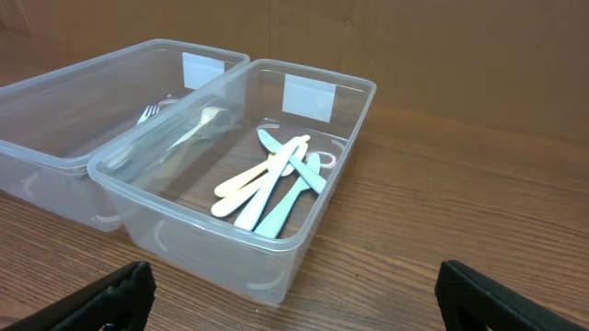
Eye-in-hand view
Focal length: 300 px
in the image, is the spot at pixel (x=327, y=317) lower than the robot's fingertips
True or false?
True
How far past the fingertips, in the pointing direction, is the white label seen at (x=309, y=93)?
39.2 centimeters
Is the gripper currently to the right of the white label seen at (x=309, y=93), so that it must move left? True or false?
False
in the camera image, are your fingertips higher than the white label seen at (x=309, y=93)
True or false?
False
